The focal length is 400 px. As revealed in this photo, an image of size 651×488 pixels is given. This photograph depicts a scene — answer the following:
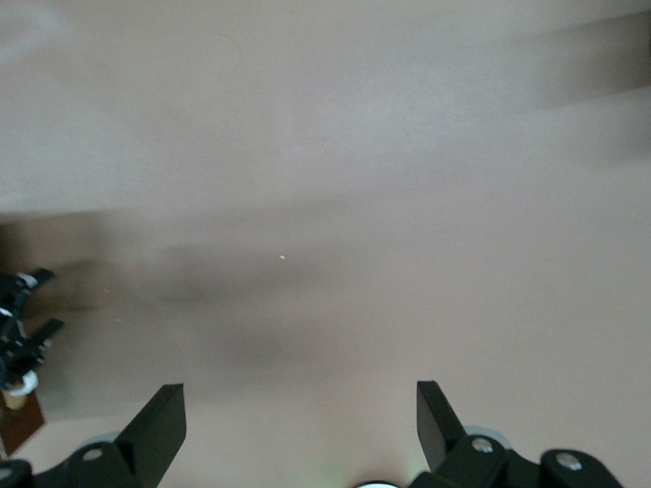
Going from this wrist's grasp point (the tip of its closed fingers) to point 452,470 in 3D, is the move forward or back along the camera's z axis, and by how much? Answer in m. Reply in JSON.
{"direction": "back", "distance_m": 0.070}

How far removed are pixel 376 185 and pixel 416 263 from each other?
5.53 inches

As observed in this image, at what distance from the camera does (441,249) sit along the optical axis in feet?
2.039

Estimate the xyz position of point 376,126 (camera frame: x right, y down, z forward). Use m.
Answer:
(0.073, -0.177, 0.585)

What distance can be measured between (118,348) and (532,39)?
82.5 centimetres

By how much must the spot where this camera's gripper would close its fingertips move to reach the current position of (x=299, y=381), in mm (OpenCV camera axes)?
(-39, 179, 526)

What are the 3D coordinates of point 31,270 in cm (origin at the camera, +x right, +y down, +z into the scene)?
(-51.1, 4.4, 67.1)

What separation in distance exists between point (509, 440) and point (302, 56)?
28.66 inches

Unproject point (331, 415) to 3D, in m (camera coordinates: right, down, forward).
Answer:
(0.005, 0.304, 0.702)

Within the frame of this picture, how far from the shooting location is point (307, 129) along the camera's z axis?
23.29 inches

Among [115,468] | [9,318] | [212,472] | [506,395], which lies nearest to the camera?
[115,468]

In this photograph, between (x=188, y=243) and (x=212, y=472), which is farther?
(x=212, y=472)

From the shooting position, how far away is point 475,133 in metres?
0.579

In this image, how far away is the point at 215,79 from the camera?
22.93 inches

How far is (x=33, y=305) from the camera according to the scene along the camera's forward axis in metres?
0.686

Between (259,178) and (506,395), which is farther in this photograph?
(506,395)

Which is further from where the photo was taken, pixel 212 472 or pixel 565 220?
pixel 212 472

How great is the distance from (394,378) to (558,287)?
0.307 m

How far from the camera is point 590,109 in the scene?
22.10 inches

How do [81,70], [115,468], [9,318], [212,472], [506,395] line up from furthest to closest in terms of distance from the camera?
[212,472]
[506,395]
[81,70]
[9,318]
[115,468]

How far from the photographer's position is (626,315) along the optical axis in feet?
2.060

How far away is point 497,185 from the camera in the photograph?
59.4 cm

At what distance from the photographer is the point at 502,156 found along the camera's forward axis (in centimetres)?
58.4

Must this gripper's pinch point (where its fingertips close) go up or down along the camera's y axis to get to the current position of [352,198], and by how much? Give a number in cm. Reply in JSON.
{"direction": "up", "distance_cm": 13.2}

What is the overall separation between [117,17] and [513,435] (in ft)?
3.055

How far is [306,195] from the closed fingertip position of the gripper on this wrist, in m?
0.472

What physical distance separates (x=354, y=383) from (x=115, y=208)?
497 millimetres
